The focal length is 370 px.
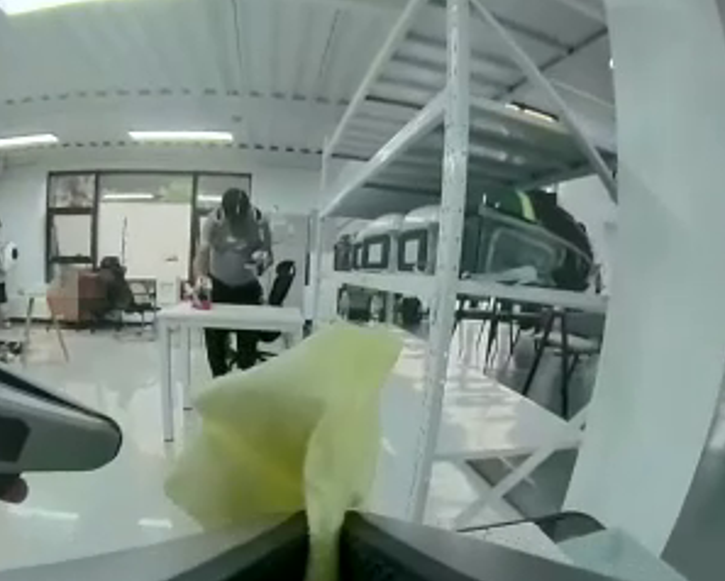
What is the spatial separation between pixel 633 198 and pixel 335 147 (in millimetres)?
1991

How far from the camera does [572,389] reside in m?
2.419

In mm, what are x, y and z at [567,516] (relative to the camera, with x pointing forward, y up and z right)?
(552, -396, 380)

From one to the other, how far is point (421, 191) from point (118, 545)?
201.3 centimetres

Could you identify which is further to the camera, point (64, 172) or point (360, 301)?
point (64, 172)

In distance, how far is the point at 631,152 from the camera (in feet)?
2.610

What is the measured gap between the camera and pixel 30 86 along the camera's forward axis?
2.742 meters

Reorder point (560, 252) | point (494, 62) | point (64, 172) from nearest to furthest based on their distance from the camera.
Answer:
point (560, 252) < point (494, 62) < point (64, 172)

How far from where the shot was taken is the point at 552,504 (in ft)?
3.593

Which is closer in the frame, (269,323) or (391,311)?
(269,323)

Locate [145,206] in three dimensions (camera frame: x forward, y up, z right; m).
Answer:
(4.277, 1.144, -2.763)

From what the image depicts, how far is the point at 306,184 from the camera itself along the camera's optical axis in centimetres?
472.7

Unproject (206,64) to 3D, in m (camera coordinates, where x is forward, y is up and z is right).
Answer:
(3.054, 2.157, -1.411)

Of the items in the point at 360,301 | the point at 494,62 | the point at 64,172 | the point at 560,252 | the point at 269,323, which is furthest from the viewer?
the point at 64,172

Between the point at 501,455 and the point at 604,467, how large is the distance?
0.886 ft

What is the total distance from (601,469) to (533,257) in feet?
1.870

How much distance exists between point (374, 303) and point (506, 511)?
178.9 cm

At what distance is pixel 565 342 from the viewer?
221.7 cm

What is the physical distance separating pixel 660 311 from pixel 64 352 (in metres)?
4.620

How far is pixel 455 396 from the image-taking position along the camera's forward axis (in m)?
1.317

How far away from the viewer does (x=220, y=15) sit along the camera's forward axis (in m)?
2.381

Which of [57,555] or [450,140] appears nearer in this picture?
[450,140]

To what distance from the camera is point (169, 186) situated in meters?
4.334
